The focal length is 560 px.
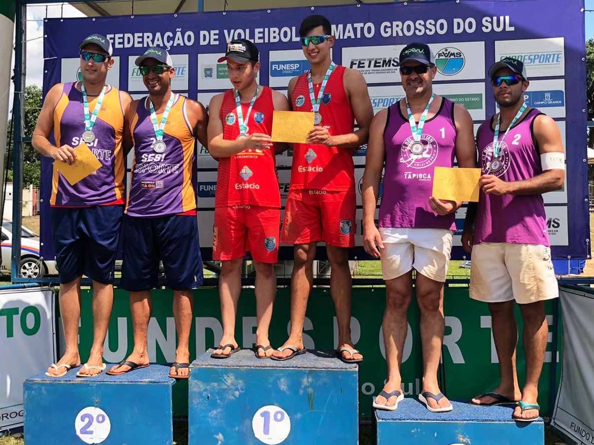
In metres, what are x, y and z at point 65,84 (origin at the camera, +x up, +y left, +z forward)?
(0.91, 1.52, 3.69)

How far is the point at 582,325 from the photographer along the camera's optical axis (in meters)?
3.70

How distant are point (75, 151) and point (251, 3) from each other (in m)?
4.02

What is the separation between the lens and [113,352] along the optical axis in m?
4.34

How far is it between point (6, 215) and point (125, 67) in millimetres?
16281

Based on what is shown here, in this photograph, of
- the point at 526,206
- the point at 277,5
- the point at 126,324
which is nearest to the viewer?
the point at 526,206

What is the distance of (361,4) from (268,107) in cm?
136

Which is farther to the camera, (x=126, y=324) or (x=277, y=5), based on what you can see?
(x=277, y=5)

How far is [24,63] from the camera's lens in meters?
4.59

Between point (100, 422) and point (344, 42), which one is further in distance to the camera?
point (344, 42)

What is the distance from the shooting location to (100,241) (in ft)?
11.5

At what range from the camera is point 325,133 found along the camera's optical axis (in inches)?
130

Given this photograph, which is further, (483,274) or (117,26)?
(117,26)

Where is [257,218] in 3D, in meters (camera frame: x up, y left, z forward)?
(0.02, 0.24, 3.48)

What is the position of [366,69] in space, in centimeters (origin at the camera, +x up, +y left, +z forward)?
(117, -53, 431)

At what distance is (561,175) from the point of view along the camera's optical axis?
10.1 ft

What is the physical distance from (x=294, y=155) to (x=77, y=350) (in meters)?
1.94

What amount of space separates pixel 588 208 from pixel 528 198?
120 cm

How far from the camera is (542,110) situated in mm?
4173

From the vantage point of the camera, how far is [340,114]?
11.5 ft

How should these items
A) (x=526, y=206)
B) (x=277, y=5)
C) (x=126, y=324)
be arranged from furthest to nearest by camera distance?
(x=277, y=5) → (x=126, y=324) → (x=526, y=206)

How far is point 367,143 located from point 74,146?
186 cm

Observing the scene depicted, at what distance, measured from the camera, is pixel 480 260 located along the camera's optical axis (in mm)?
3282
